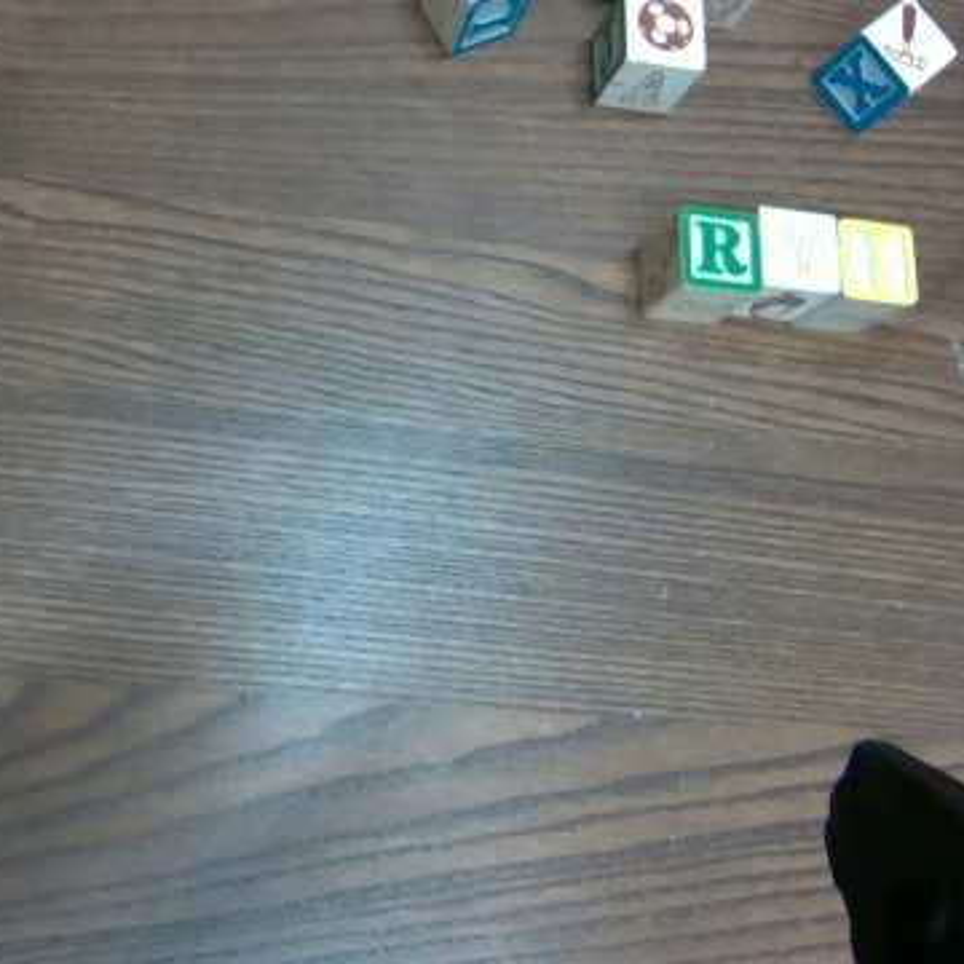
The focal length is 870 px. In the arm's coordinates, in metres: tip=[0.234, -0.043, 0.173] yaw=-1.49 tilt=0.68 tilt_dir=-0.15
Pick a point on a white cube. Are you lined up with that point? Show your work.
White cube: pixel (649, 41)
Where the gripper would land if lowered straight down: (259, 707)
Offset right in the image ≈ 0.127 m
Offset up in the image ≈ 0.230 m
Image right, in the arm's axes = (cos(yaw), sin(yaw)) = (cos(-1.49), sin(-1.49)) = (0.081, -0.997)
Image up, in the arm's axes = (-sin(yaw), cos(yaw)) = (0.997, 0.081)
Move = offset right · image right + offset up · image up = 0.127 · (0.081, -0.997) + 0.230 · (0.997, 0.081) = (0.240, -0.108) m
Goal = tip + move = (0.234, -0.043) + (0.240, -0.108) = (0.474, -0.151) m
Length of the move = √(0.240² + (-0.108)²) = 0.263 m
Lined up (within 0.02 m)? 0.263 ≥ 0.02, so no
